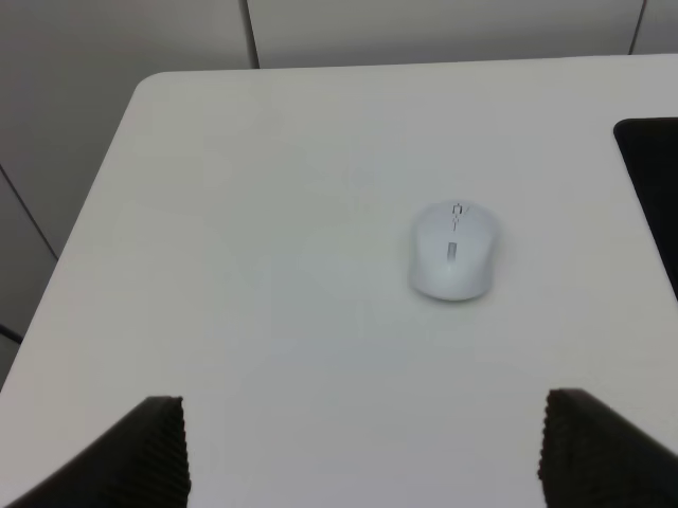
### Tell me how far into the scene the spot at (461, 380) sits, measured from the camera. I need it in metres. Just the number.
0.426

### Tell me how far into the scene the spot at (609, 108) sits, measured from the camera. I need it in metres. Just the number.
0.607

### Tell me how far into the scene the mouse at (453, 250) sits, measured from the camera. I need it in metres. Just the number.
0.476

